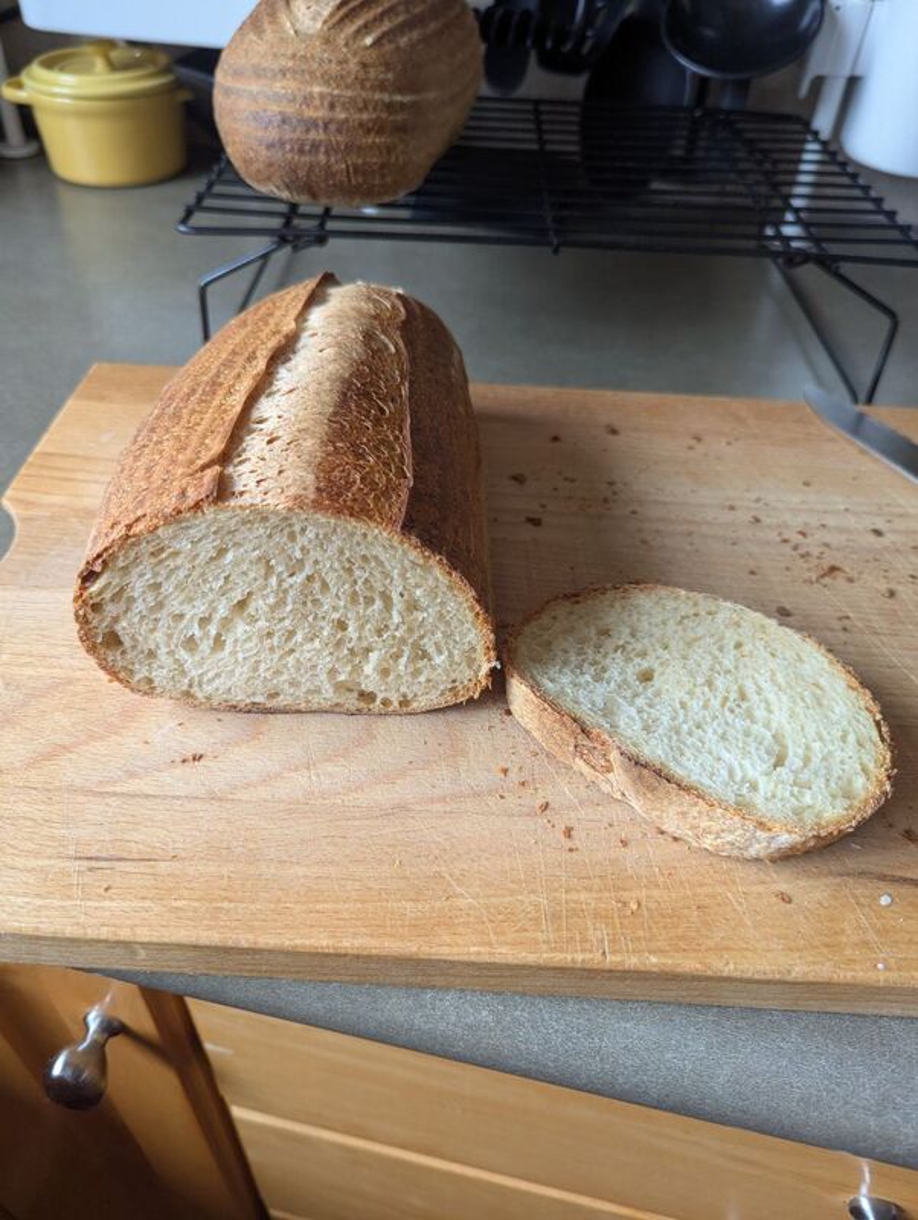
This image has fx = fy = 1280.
What does the loaf of bread at (301, 519) measure across?
Approximately 13 centimetres.
What is the depth value of the yellow pot lid at (99, 72)?
Approximately 76 centimetres.
distance from camera to the cut end of loaf at (284, 616)?
Approximately 41 centimetres.
Guess the length of the yellow pot lid at (99, 72).
Approximately 9 centimetres.
How long is the cut end of loaf at (284, 616)?
Approximately 13 centimetres.
